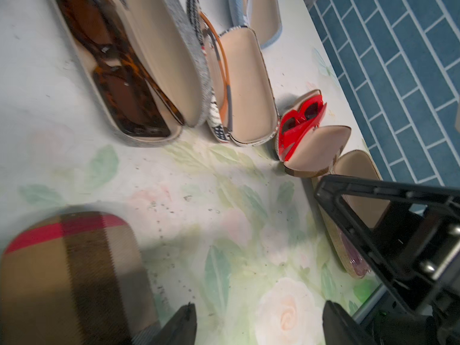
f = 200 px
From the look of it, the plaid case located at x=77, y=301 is 10.1 centimeters from the camera.
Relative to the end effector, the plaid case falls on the left.
